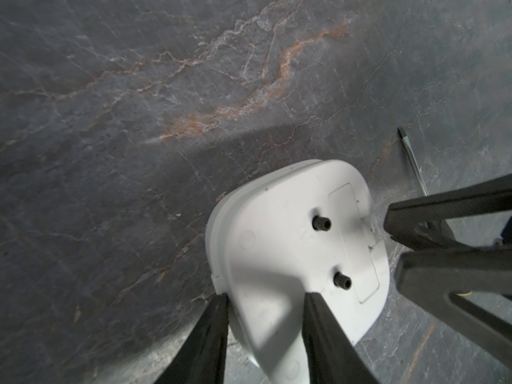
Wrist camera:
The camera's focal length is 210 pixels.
Q1. What's the lateral misalignment of the small black knob @ 320,223 relative to the jaws (millimetres)? A rough figure will do.
A1. right by 27 mm

Q2. From the hand camera, give the small black knob @ 320,223's vertical offset from the gripper centerline. Measure in millimetres. A rough figure will do.
A2. up by 28 mm

Q3. The small black knob @ 320,223: still ahead of the fingertips after they advance 40 mm in the direction they face?
A3. no

